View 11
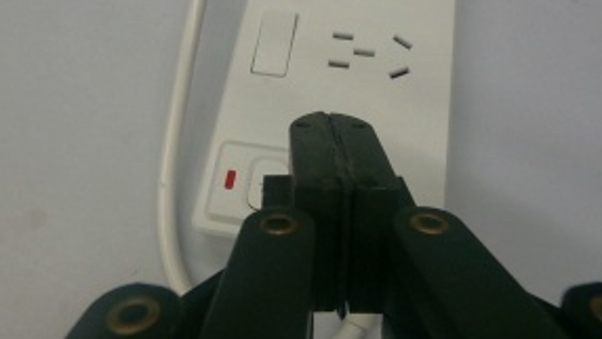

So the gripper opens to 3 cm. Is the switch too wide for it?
No
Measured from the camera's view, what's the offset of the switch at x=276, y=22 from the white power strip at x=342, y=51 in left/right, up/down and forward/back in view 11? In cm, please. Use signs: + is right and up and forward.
-2.5, +1.3, +0.6
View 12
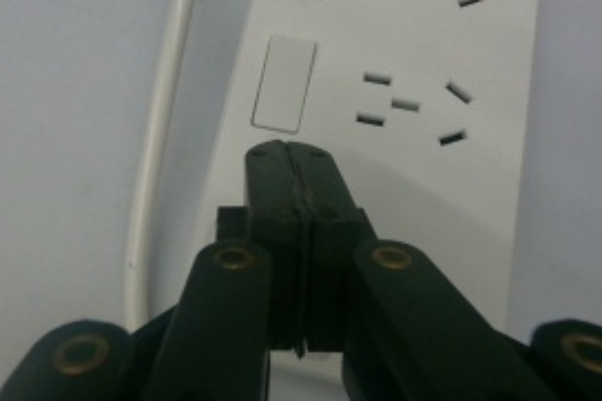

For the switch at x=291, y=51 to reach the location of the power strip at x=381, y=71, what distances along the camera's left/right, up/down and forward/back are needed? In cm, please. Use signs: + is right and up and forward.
+2.6, -0.6, -0.3
